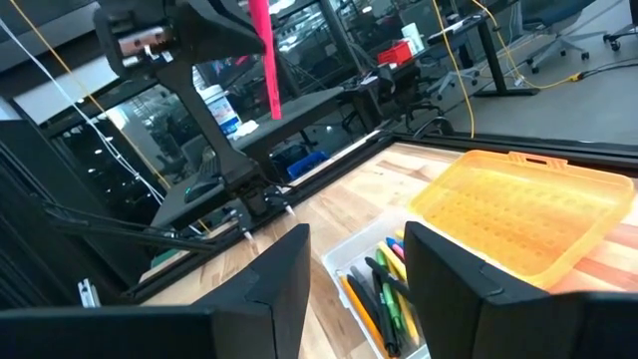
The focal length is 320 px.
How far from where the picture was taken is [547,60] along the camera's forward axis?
3.214m

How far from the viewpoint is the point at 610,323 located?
36 millimetres

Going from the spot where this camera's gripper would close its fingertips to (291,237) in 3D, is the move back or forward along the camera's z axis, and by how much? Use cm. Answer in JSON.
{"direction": "back", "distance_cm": 1.9}

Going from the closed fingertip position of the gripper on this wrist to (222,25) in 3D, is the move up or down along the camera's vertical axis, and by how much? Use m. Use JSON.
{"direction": "up", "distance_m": 0.151}

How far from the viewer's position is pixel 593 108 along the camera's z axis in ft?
6.969

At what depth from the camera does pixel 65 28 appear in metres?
2.827

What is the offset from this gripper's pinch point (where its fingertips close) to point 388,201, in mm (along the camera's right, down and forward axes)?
(98, 21, 447)

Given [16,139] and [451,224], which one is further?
[16,139]

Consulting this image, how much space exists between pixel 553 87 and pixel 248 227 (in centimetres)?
298.8

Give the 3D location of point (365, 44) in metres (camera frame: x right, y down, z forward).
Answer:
(0.451, -1.510, 3.621)

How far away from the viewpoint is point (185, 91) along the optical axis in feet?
2.012

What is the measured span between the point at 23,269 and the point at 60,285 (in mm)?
252

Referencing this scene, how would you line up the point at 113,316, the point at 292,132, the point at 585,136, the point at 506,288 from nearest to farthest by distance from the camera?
the point at 113,316, the point at 506,288, the point at 292,132, the point at 585,136

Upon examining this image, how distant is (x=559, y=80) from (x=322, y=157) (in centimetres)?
223.5

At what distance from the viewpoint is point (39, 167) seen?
237.2cm

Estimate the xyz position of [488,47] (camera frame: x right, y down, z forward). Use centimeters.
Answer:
(144.2, -115.7, 282.5)

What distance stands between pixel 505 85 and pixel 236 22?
342.9 centimetres

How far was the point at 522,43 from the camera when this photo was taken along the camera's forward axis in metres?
3.474

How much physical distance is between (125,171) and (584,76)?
4.267 meters

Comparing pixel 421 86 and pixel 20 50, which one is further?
pixel 421 86

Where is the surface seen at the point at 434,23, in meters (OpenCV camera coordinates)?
(1.060, -1.511, 3.126)

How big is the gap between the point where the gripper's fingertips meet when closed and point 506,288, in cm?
5.4

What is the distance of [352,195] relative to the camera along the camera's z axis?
0.650m

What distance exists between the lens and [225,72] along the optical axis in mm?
1240

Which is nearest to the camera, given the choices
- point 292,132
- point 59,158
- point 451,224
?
point 451,224

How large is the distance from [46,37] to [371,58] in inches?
118.38

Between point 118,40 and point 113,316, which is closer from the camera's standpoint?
point 113,316
